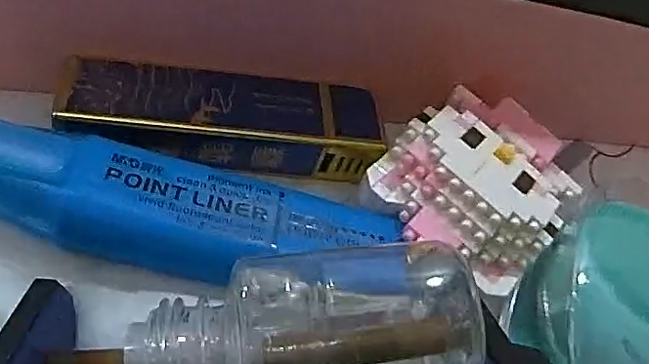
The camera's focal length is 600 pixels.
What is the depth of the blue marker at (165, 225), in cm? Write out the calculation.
Physical size: about 2.4 cm
Opposite edges: (153, 270), (183, 160)
Size in pixels = sqrt((183 - 153)^2 + (270 - 160)^2) = 114 px
Distance = focal length * physical size / size in pixels = 600 * 2.4 / 114 = 12.6 cm
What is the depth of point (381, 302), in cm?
10.2
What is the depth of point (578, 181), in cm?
15.9
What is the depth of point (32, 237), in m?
0.124
